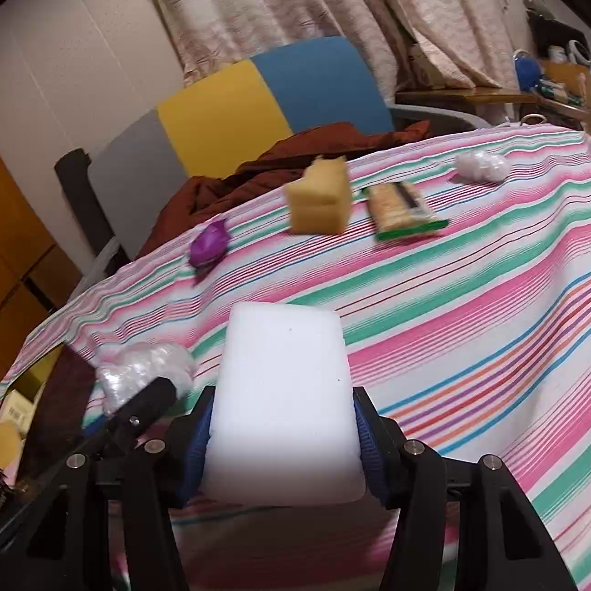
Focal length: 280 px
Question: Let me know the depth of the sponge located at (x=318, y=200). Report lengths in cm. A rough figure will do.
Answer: roughly 23 cm

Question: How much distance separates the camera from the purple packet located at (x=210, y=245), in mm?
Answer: roughly 269 mm

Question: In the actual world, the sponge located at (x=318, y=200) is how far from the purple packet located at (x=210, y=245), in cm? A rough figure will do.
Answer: roughly 12 cm

